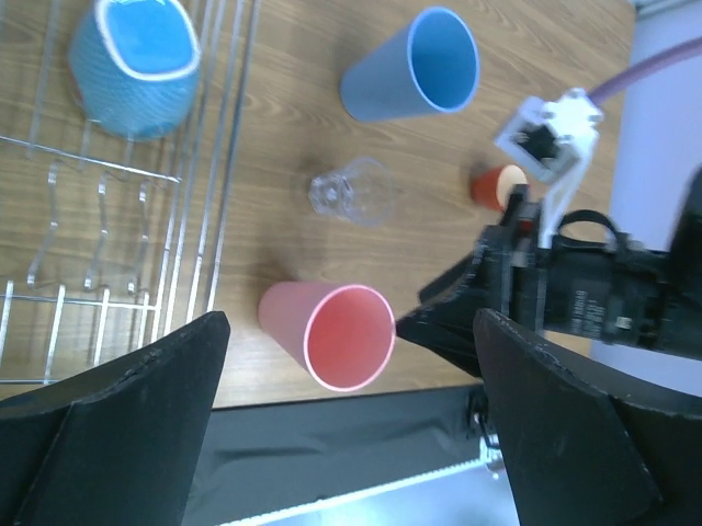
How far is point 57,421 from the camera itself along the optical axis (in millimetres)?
65

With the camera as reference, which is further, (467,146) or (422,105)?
(467,146)

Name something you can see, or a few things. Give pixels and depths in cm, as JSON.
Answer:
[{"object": "light-blue tumbler", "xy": [411, 79], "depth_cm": 36.1}]

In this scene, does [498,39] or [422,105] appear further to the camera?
[498,39]

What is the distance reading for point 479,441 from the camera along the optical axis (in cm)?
65.8

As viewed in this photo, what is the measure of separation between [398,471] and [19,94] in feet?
1.855

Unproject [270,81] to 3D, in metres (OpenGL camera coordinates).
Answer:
(-0.084, 0.184, -0.424)

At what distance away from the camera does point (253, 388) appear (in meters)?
0.445

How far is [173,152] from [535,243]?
1.024 ft

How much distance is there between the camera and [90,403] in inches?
2.88

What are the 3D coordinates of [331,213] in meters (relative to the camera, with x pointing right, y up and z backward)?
(-0.026, 0.059, -0.478)

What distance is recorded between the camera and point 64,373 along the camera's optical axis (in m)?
0.345

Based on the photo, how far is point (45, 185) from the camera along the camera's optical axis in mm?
329

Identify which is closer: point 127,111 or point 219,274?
point 127,111

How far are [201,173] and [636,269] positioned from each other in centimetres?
34.9

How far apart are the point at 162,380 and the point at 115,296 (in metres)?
0.310

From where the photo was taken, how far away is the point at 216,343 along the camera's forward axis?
136 mm

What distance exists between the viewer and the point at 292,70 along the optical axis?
0.436m
